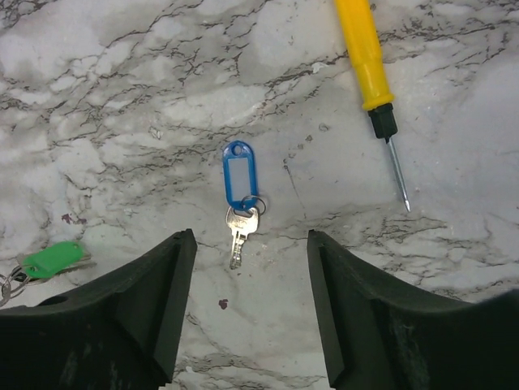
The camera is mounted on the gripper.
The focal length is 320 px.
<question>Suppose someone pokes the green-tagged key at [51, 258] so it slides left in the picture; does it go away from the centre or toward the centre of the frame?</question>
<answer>away from the centre</answer>
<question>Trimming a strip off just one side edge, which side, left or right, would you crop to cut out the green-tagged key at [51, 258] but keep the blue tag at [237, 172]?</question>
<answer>left</answer>
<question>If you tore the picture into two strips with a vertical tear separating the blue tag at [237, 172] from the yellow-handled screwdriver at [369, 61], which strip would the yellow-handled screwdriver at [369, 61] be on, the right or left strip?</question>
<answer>right</answer>
